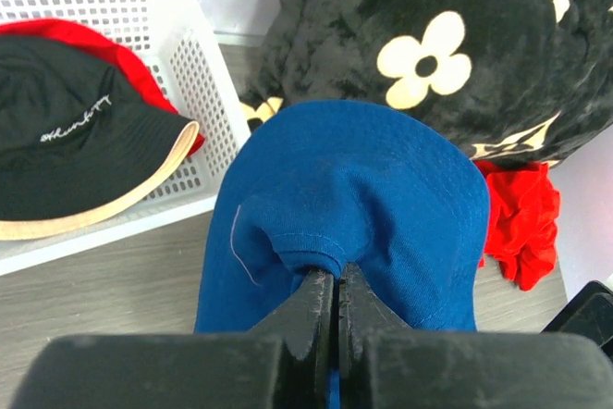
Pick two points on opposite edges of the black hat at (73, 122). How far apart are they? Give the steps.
Actual size ≈ 19.3 cm
Endpoints: (73, 48), (73, 229)
Apparent size = 229 - 48 = 181 px
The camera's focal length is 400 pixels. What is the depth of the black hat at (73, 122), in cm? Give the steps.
Distance = focal length · actual size / apparent size = 400 · 19.3 / 181 = 42.7 cm
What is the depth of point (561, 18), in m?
0.506
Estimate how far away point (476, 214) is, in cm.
18.1
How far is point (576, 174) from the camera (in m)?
0.796
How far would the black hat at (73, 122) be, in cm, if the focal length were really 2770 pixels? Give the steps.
Distance = focal length · actual size / apparent size = 2770 · 19.3 / 181 = 295.4 cm
